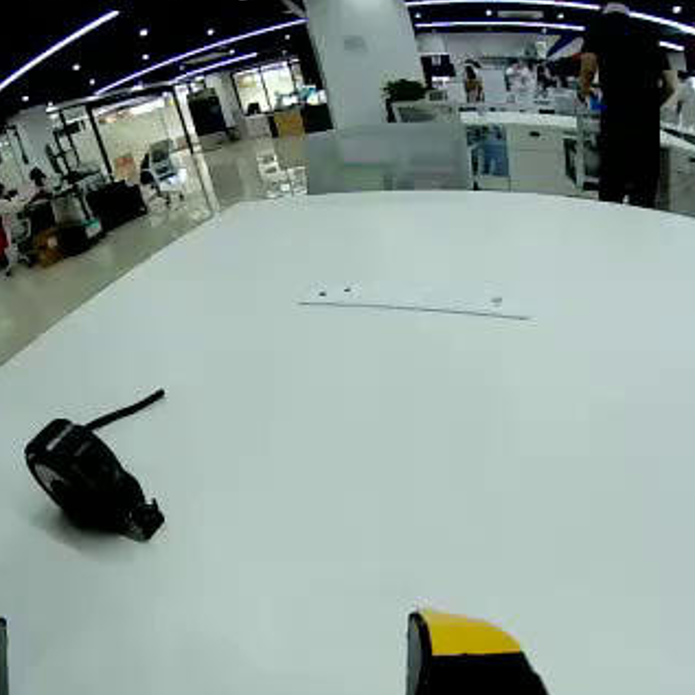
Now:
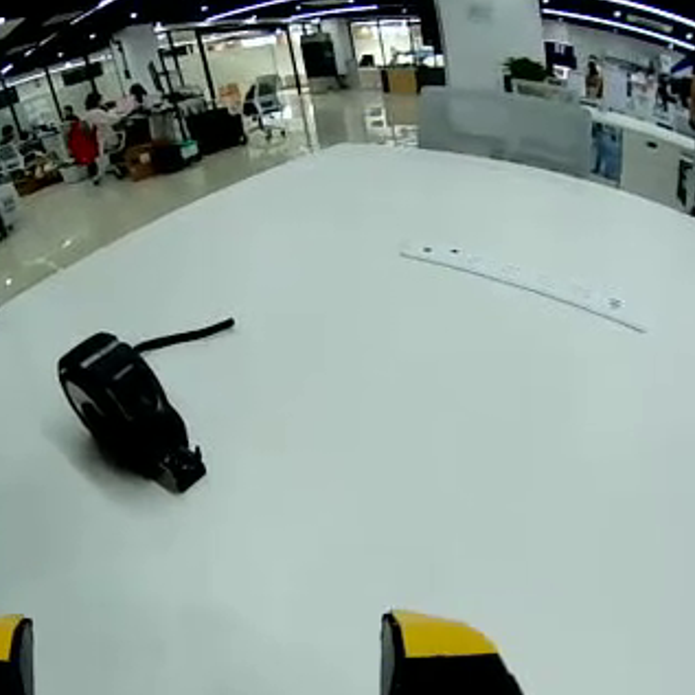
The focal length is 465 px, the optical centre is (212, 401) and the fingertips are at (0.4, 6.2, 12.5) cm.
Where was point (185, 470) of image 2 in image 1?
[147, 520]
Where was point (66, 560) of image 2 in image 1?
[62, 615]
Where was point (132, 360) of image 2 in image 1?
[87, 438]
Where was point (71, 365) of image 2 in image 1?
[37, 450]
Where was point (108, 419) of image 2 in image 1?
[76, 491]
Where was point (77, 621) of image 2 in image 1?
[78, 666]
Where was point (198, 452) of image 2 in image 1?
[155, 504]
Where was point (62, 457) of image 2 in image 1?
[38, 530]
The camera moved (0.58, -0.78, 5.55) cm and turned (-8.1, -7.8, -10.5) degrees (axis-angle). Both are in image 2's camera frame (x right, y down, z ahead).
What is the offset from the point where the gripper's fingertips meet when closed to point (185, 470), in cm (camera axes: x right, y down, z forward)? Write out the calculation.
In image 1: (147, 520)
Lens distortion: too large to triangulate
Estimated depth ≈ 29.7 cm
Right of the camera = (x - centre x) × depth / focal length = (185 - 212) × 29.7 / 465 = -1.7 cm
Down from the camera = (y - centre y) × depth / focal length = (470 - 401) × 29.7 / 465 = 4.4 cm
From the fingertips = (right, down, depth) - fingertips = (-1.7, 4.4, 29.7) - (0.4, 6.2, 12.5) = (-2.1, -1.8, 17.2) cm
If I closed now, would that point be between the fingertips? no
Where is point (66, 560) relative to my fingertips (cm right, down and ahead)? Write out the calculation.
In image 1: (62, 615)
Lens distortion: too large to triangulate
Estimated depth ≈ 27.4 cm
Right of the camera ≈ -9.3 cm
Down from the camera ≈ 10.1 cm
From the fingertips = (right, down, depth) - fingertips = (-9.3, 10.1, 27.4) - (0.4, 6.2, 12.5) = (-9.7, 3.9, 14.9) cm
If I closed now, would that point be between the fingertips? no
